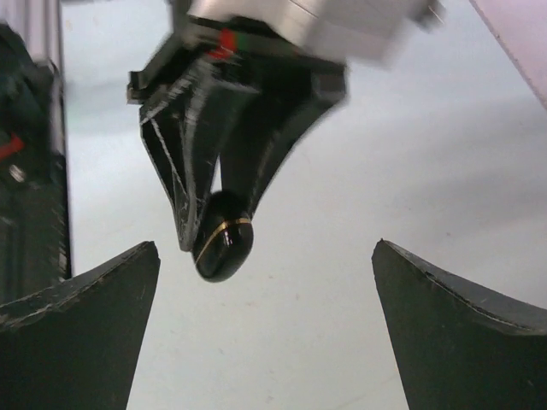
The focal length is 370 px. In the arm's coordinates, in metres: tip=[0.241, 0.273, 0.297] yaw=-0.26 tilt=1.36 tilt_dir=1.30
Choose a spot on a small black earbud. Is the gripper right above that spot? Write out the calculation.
Small black earbud: at (225, 239)
Where the gripper would land: (248, 339)
Offset right in the image ≈ -0.019 m
Offset up in the image ≈ 0.020 m
Image right, in the arm's axes = (cos(yaw), sin(yaw)) = (cos(-0.26), sin(-0.26)) = (0.966, -0.257)
Image up, in the arm's axes = (-sin(yaw), cos(yaw)) = (0.257, 0.966)
Move = offset right * image right + offset up * image up = -0.019 * (0.966, -0.257) + 0.020 * (0.257, 0.966) = (-0.013, 0.024) m
New position = tip + move = (0.241, 0.273) + (-0.013, 0.024) = (0.228, 0.297) m
Length of the move = sqrt((-0.013)^2 + 0.024^2) = 0.027 m
Lined up (within 0.02 m)? 0.027 >= 0.02, so no
